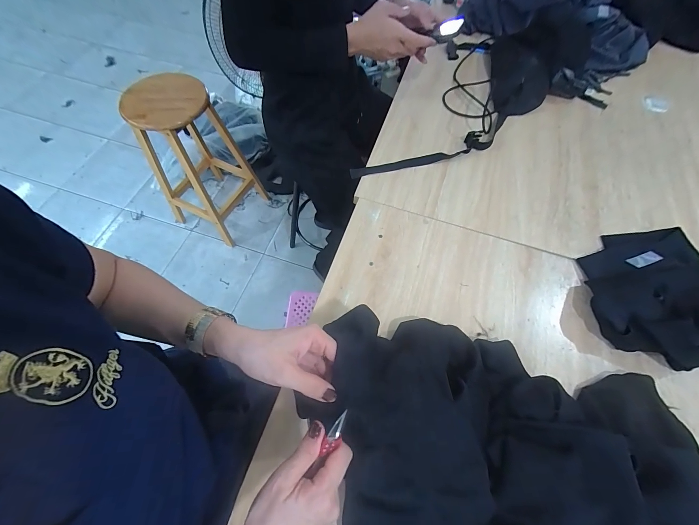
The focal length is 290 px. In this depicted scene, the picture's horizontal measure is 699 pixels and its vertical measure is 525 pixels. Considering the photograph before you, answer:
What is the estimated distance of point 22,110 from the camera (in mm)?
1644

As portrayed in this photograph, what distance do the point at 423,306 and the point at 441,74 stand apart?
66.9cm

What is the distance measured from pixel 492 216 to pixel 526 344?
0.267 metres

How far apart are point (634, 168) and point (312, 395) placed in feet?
2.853

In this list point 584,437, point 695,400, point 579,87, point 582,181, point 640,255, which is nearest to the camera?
point 584,437

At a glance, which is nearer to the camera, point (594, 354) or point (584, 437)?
point (584, 437)

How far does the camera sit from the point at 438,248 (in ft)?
1.937

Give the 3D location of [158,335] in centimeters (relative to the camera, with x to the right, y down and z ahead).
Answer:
(-20.6, 7.9, 31.8)

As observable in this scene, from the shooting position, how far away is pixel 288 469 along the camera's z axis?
26.5cm

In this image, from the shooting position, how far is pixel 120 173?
1552 mm

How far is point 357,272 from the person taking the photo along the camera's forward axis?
56.1cm

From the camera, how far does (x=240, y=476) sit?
40.7 centimetres

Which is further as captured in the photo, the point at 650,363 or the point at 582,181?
the point at 582,181

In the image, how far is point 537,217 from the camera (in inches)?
24.78

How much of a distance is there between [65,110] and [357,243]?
2.151m

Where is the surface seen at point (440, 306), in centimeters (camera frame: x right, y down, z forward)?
(16.7, 8.1, 54.0)

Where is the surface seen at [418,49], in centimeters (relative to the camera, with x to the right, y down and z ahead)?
(15.5, -48.1, 66.6)

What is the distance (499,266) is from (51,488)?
0.628m

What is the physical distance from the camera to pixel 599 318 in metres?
0.526

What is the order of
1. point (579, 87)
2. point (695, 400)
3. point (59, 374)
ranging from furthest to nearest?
point (579, 87) → point (695, 400) → point (59, 374)

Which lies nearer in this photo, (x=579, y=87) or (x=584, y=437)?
(x=584, y=437)

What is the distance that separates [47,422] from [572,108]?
109.5 centimetres

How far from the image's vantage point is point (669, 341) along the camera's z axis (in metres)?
0.457
